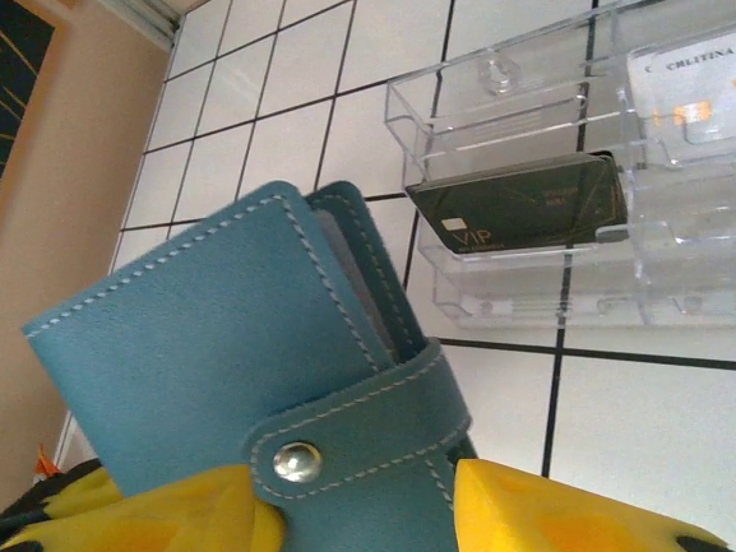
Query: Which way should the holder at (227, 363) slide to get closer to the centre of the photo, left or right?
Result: Right
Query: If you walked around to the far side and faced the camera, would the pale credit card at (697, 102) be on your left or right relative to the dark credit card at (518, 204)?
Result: Left
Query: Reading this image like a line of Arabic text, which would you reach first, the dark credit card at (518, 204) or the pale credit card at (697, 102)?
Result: The pale credit card
